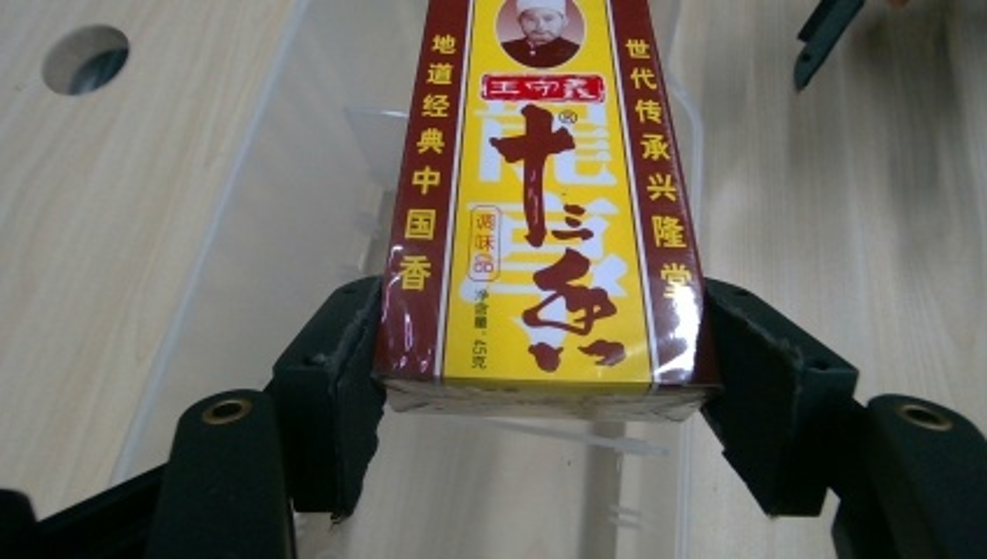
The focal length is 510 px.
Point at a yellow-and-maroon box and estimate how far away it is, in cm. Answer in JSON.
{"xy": [543, 322], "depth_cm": 8.1}
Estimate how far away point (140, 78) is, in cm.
27.5
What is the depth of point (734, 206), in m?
0.235
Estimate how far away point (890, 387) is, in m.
0.205
